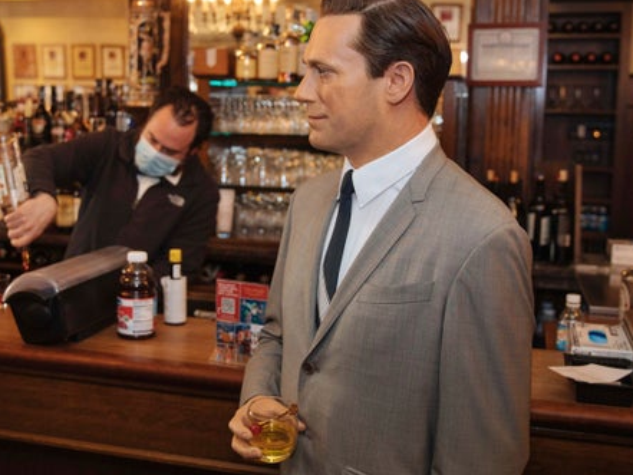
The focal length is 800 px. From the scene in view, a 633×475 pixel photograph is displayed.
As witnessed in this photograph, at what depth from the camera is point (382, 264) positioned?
141 centimetres

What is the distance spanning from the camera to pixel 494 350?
1.33 meters

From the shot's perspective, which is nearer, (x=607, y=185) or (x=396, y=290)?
(x=396, y=290)

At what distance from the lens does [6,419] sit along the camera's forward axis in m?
2.07

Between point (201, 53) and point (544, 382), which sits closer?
point (544, 382)

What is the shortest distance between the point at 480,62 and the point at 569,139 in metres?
3.82

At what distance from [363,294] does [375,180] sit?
9.0 inches

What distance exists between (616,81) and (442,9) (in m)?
3.00

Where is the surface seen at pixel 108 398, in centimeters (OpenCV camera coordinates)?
(-53, 41, 200)

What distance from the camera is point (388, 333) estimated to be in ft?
4.51

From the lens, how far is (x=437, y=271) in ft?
4.43

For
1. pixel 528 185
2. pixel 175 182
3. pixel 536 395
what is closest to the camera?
pixel 536 395

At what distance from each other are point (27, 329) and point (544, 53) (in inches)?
117

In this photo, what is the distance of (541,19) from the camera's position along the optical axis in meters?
4.04

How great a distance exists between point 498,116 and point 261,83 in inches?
54.0

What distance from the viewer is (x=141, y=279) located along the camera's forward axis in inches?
85.2

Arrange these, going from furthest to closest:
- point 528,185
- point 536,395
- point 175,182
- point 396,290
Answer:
point 528,185
point 175,182
point 536,395
point 396,290

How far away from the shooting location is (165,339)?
218 centimetres

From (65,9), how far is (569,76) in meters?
4.50

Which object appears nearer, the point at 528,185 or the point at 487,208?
the point at 487,208

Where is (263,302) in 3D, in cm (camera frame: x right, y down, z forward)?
(-13, 16, 202)

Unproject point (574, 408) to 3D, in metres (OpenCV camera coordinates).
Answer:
(0.54, 0.36, 1.74)

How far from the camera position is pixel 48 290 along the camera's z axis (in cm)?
198
